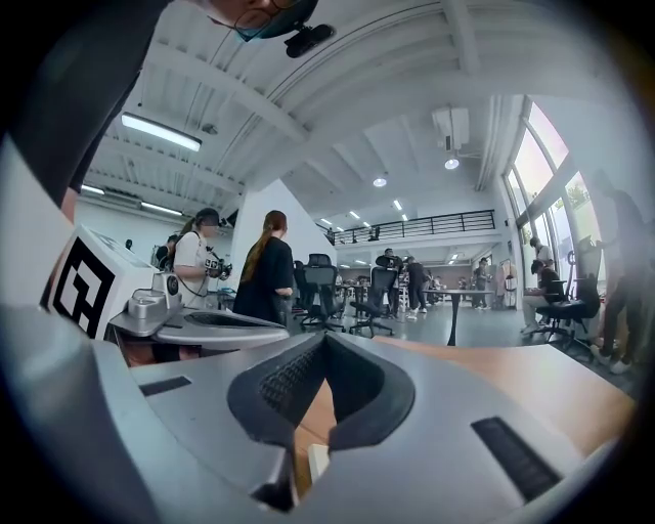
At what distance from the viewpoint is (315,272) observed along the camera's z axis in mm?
2011

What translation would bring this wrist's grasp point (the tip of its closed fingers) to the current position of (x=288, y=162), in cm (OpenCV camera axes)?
(-53.0, -136.1, 174.8)

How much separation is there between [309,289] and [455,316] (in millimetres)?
1854

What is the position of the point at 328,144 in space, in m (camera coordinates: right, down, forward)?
(0.001, -1.321, 1.550)

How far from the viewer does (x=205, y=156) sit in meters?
1.877

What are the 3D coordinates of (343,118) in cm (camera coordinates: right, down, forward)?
(16.3, -148.9, 129.4)

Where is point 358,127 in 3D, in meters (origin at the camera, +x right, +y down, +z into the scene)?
(0.310, -1.328, 1.265)

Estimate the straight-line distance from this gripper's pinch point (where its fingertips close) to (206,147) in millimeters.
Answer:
3040

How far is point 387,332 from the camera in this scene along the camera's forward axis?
7.329 ft

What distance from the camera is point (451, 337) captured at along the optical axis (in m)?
1.338

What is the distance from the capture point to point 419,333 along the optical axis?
7.082ft

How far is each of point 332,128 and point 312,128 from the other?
0.296 metres

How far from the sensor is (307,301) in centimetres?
208.9

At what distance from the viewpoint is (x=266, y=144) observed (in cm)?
181.2

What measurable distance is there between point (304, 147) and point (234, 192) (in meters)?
1.876

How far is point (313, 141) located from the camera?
156.6 cm

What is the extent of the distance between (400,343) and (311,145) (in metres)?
2.091

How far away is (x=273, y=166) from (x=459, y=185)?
6.389 meters

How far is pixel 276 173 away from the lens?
2.065 metres

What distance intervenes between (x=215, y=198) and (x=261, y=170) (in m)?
1.977
